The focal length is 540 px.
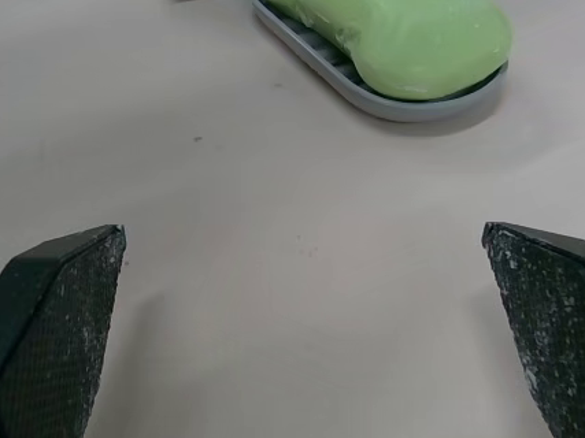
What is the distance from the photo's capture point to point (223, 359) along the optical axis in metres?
0.111

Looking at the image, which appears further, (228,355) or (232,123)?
(232,123)

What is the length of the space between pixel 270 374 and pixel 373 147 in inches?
2.98

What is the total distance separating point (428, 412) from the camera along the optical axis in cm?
10.4

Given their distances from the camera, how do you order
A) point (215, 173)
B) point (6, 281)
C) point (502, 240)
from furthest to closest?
point (215, 173) > point (502, 240) > point (6, 281)

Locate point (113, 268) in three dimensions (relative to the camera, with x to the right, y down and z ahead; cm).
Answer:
(-3.2, 0.9, 9.4)

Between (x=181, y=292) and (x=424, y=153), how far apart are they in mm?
79

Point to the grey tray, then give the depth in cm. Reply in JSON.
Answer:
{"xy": [310, 45], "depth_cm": 17.5}

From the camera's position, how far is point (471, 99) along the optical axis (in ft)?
0.518

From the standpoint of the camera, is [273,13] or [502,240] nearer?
[502,240]

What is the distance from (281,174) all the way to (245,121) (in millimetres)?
27

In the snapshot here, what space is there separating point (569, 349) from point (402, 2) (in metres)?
0.112

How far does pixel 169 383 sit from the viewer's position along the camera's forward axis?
0.107 meters

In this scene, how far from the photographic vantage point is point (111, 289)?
0.093m

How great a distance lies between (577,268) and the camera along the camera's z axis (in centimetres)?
7.6

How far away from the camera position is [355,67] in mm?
161

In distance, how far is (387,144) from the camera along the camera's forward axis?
0.158 m

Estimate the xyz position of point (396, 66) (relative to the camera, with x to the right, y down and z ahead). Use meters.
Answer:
(0.029, -0.042, 0.149)
